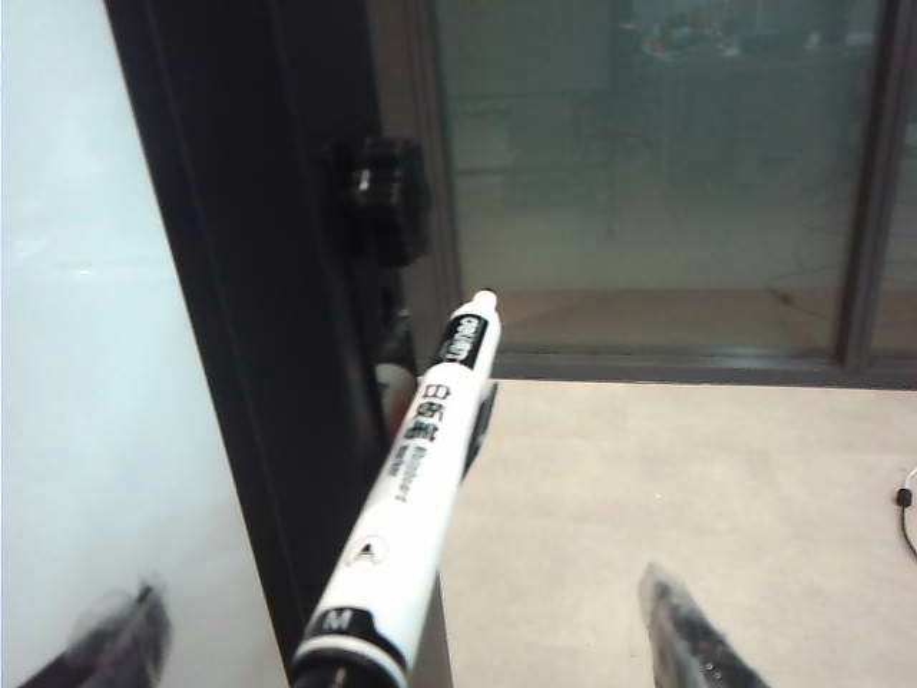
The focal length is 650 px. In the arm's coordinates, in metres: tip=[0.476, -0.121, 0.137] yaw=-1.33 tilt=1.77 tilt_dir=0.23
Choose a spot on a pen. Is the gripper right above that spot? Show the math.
Pen: pixel (416, 509)
Going straight down, the gripper lands at: (407, 609)
Gap right in the picture ≈ 0.000 m
Gap up in the picture ≈ 0.020 m
Picture right, in the arm's axes = (cos(yaw), sin(yaw)) = (cos(-1.33), sin(-1.33)) = (0.238, -0.971)
Picture up, in the arm's axes = (-sin(yaw), cos(yaw)) = (0.971, 0.238)
Move = gap right · picture right + gap up · picture up = 0.000 · (0.238, -0.971) + 0.020 · (0.971, 0.238) = (0.019, 0.005) m
New position = tip + move = (0.476, -0.121) + (0.019, 0.005) = (0.495, -0.116) m
Distance to move = √(0.019² + 0.005²) = 0.01965 m
Lined up (within 0.02 m)? 0.01965 < 0.02, so yes
